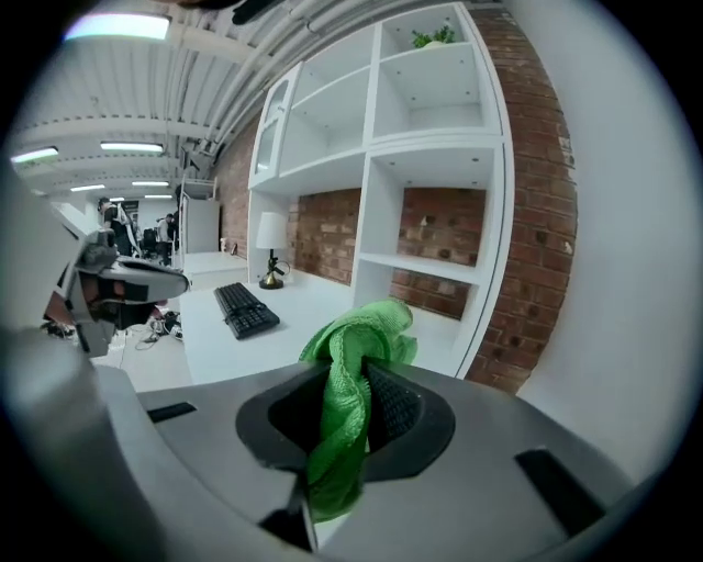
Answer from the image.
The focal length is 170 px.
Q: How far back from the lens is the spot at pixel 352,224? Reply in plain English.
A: The depth is 29.2 inches.
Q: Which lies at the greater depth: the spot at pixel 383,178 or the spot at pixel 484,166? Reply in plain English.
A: The spot at pixel 383,178 is the farther one.
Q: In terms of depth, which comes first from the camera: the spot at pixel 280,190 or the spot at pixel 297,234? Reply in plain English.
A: It looks like the spot at pixel 280,190 is nearer.
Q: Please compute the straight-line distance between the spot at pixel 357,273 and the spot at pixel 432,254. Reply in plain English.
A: Roughly 12.9 inches in a straight line.
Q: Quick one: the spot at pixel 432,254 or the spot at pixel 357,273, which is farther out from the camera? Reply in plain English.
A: I'd go with the spot at pixel 432,254.
